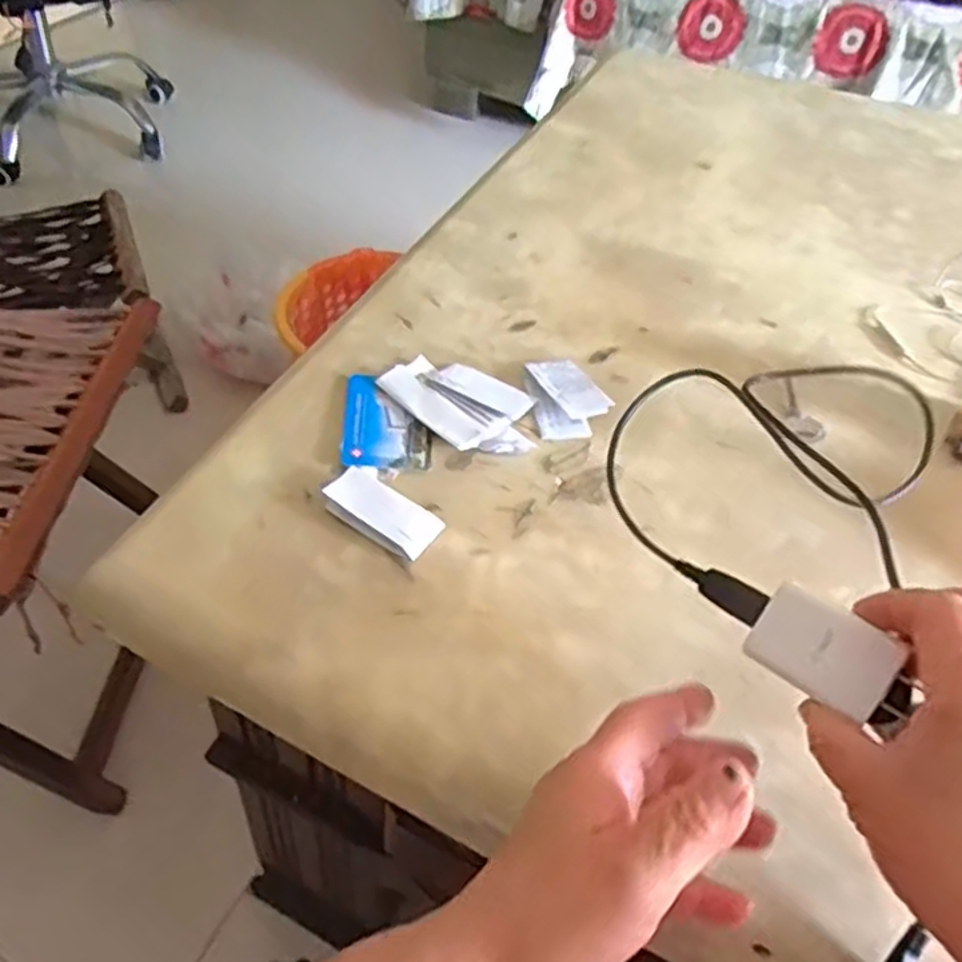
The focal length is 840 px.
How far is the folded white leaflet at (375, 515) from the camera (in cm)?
47.7
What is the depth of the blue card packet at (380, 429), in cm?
53.1
